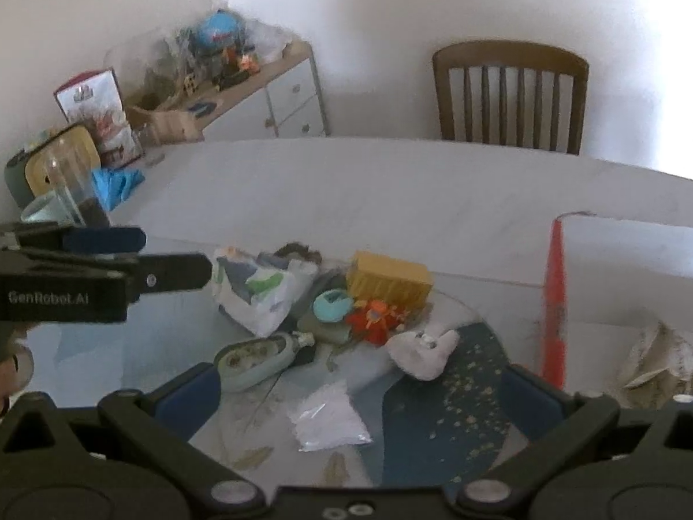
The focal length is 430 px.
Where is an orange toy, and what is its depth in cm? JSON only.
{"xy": [374, 318], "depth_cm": 37.0}
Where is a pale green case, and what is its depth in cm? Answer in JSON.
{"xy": [256, 361], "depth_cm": 35.6}
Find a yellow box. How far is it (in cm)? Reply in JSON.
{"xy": [390, 278], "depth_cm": 37.1}
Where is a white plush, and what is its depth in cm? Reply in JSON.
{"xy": [422, 351], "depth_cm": 32.9}
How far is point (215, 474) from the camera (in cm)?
5.9
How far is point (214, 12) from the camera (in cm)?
120.8
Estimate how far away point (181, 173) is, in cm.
73.2
